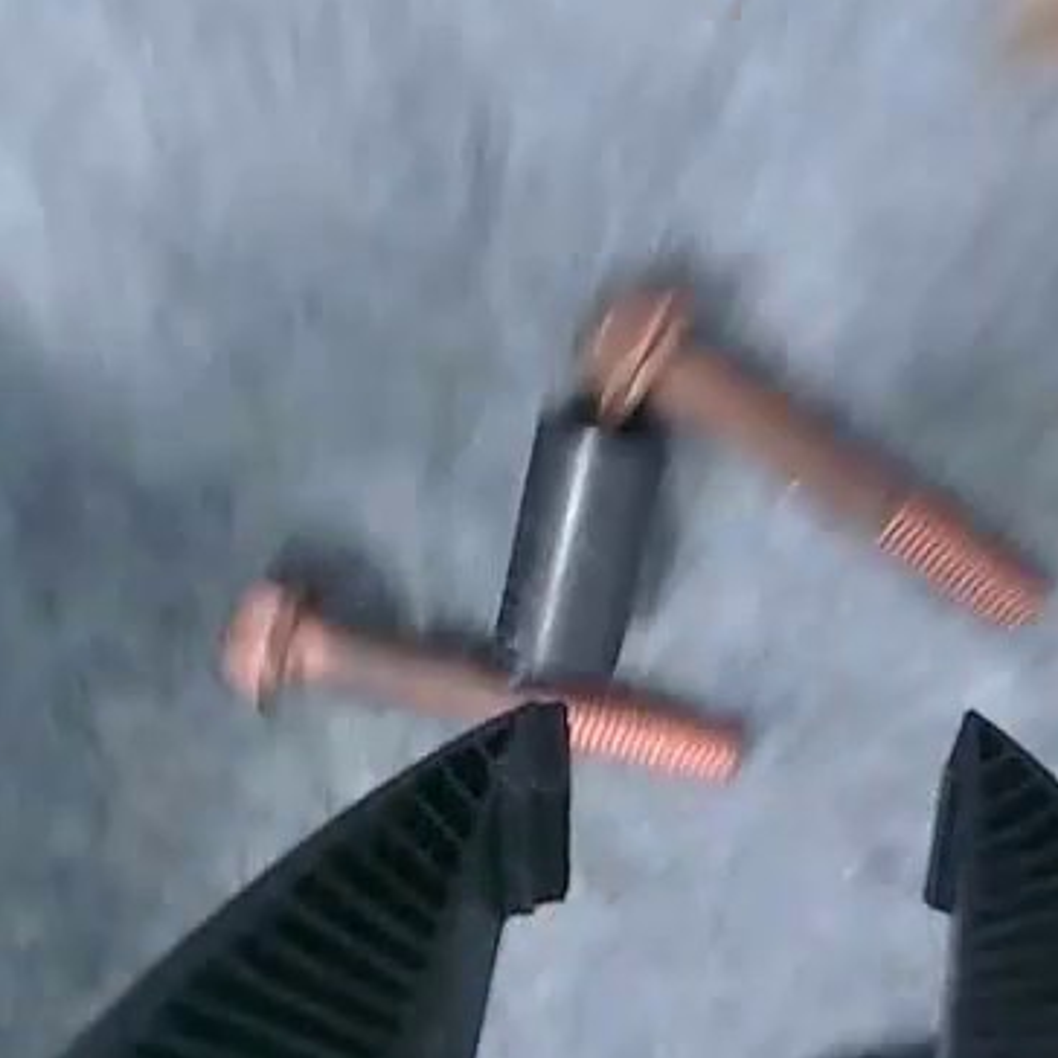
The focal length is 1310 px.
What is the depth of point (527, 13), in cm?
16.8
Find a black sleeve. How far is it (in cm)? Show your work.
Position in the image: (582, 542)
Edge pixels: (554, 676), (611, 420)
Apparent size = √((611 − 554)² + (676 − 420)²) = 262 px
Real size ≈ 3.6 cm
Distance from the camera = focal length × real size ÷ apparent size = 1310 × 3.6 ÷ 262 = 18.0 cm
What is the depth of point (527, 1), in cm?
16.8
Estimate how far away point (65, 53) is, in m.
0.17
